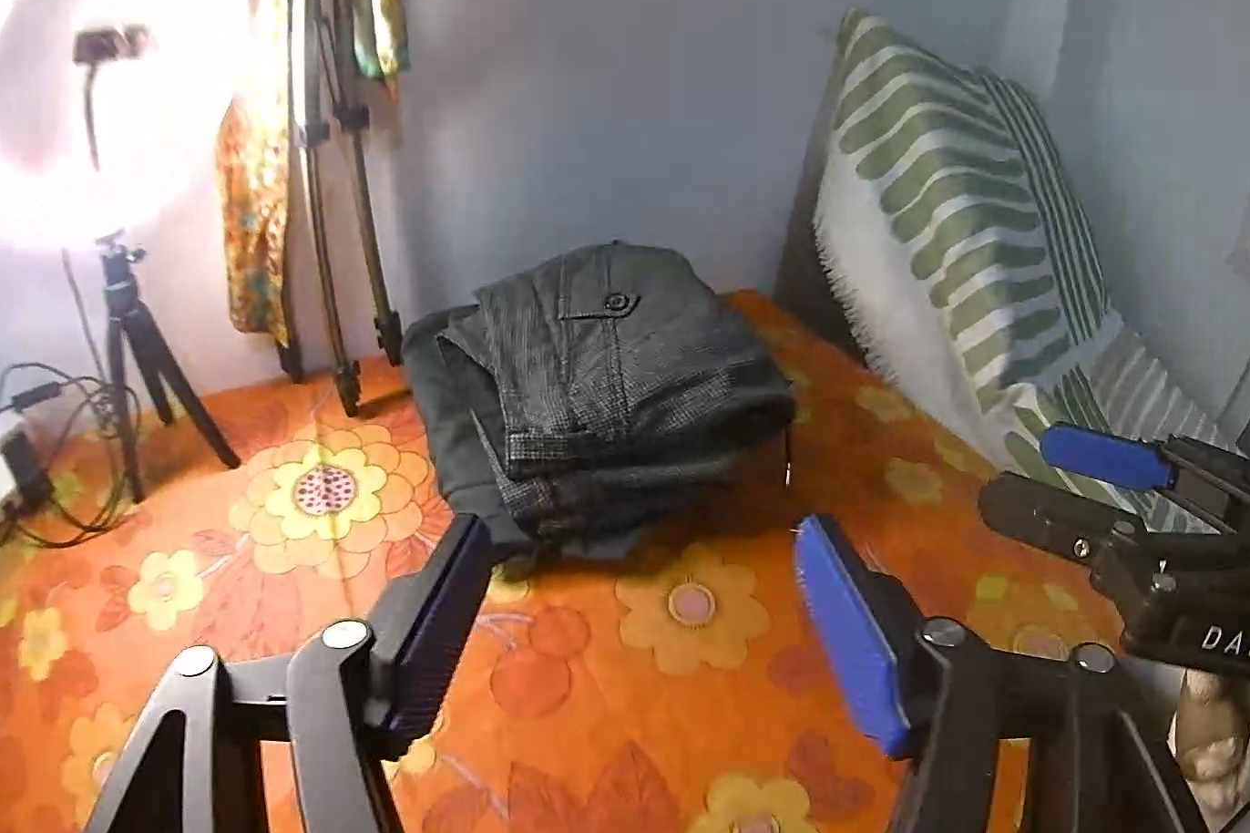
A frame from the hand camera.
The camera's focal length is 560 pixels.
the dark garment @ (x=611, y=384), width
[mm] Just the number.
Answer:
212
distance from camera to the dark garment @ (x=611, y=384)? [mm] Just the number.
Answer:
367
